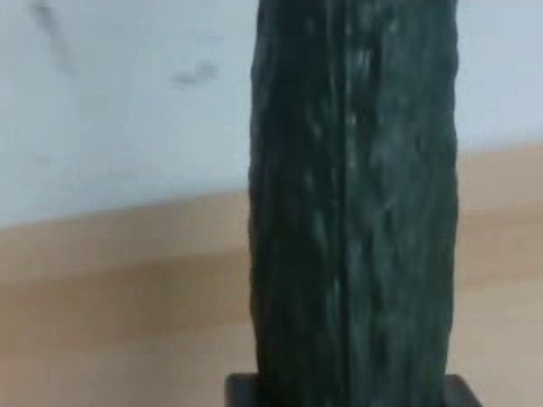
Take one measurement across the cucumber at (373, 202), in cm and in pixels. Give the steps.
Physical size: about 3.0 cm
Endpoints: (250, 201), (456, 203)
Size in the image = sqrt((456 - 250)^2 + (203 - 201)^2) = 206 px
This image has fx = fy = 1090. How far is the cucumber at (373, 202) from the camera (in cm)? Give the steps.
Distance = focal length * physical size / size in the image = 1090 * 3.0 / 206 = 15.9 cm
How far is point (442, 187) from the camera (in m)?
0.16
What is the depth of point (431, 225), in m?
0.16
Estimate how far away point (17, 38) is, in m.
0.38
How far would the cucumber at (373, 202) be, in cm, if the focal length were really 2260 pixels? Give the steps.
Distance = focal length * physical size / size in the image = 2260 * 3.0 / 206 = 32.9 cm
